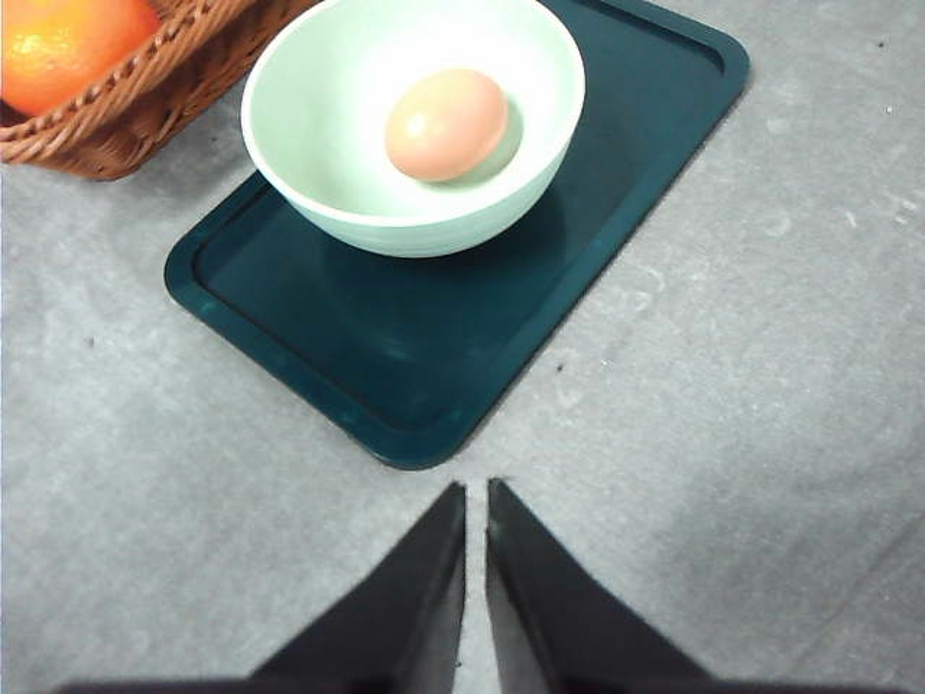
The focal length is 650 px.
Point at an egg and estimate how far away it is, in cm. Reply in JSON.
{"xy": [445, 126], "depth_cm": 27.3}
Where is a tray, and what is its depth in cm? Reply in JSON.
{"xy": [435, 349], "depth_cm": 27.2}
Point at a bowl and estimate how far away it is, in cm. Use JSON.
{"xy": [412, 203], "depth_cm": 29.9}
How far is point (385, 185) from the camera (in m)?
0.301
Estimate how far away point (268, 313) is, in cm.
28.7
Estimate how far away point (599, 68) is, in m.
0.334
